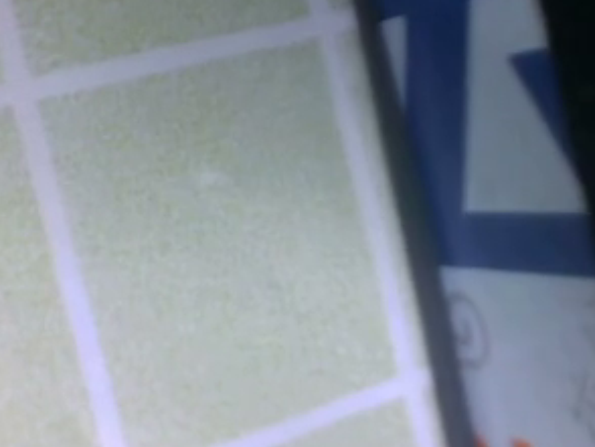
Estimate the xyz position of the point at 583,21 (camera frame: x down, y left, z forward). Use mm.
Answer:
(-20, -28, 121)

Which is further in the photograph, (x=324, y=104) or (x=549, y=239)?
(x=324, y=104)

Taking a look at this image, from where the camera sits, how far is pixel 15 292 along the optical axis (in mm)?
141

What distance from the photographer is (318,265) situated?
6.16 inches

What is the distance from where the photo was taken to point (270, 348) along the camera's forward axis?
0.504 feet

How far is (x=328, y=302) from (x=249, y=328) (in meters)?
0.01

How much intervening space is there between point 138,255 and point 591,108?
0.187 ft

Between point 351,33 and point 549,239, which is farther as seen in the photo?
point 351,33

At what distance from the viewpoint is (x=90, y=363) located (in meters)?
0.14

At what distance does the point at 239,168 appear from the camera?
153 millimetres

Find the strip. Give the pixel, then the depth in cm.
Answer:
(498,174), 13.6 cm

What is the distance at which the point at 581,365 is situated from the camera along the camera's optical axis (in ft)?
0.42

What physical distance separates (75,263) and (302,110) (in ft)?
0.11

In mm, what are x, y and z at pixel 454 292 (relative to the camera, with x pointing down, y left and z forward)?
(8, -19, 148)

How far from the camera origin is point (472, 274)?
0.470 feet

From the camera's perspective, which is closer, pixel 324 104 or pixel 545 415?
pixel 545 415

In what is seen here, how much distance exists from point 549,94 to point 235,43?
0.146ft

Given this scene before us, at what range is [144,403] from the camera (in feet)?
0.48
